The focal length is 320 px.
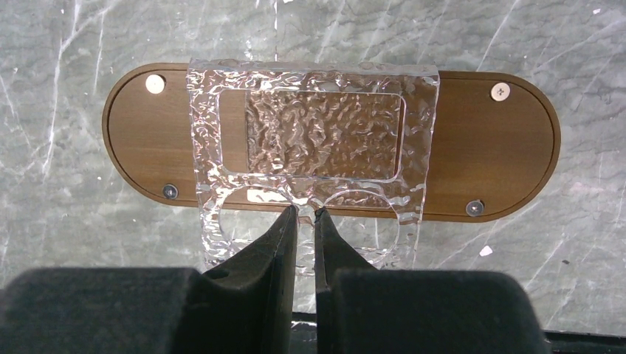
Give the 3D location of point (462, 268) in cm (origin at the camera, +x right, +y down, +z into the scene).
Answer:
(11.9, 7.7, 26.4)

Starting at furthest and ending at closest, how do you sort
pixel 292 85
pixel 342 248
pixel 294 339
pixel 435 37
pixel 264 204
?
pixel 294 339 → pixel 435 37 → pixel 264 204 → pixel 292 85 → pixel 342 248

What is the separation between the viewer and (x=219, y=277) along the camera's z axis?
0.072 meters

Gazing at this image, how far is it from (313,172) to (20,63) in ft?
0.851

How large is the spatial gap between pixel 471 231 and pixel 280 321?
212mm

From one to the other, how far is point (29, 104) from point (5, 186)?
81mm

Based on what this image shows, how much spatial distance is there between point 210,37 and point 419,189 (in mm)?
181

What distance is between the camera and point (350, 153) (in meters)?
0.142

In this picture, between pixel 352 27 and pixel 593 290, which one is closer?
pixel 352 27

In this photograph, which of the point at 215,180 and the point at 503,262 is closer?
the point at 215,180

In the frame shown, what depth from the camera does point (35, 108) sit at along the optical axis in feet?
0.824

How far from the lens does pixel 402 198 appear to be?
0.145m

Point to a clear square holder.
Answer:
[317, 136]

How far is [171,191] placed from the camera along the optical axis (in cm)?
23.3

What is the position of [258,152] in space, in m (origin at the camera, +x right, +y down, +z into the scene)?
(-0.027, -0.010, 0.143)

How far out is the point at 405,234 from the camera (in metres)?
0.150

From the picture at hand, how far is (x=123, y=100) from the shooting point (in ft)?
0.711

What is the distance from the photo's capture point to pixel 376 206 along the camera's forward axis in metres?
0.148
